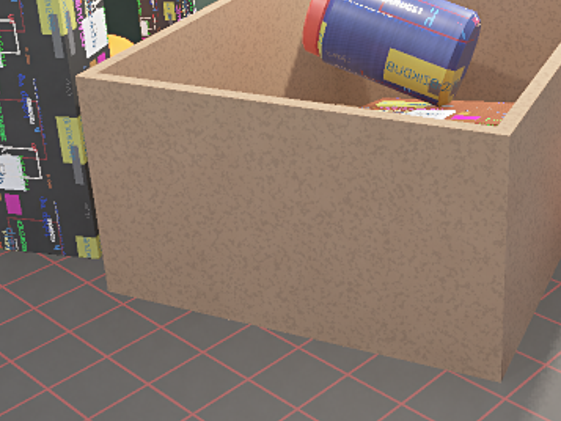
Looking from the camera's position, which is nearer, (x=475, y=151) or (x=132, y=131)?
(x=475, y=151)

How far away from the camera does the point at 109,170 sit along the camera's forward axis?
713mm

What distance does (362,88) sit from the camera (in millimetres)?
1042

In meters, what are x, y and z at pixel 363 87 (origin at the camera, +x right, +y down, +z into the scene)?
(0.086, -0.127, 1.040)

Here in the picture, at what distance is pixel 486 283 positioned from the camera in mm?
611

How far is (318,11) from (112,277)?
26.5cm

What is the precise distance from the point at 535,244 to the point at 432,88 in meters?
0.18

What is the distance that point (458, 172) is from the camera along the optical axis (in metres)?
0.58

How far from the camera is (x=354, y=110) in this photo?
606mm

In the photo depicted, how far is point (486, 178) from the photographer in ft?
1.90

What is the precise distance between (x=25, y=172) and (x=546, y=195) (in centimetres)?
39.2

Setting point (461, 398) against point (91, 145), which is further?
point (91, 145)

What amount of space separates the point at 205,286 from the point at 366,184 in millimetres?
162

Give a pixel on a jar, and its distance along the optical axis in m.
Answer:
(392, 33), 0.793 m

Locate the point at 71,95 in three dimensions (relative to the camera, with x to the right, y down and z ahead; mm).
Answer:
(-152, -84, 747)

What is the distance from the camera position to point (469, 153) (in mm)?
577

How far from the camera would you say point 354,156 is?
2.015ft
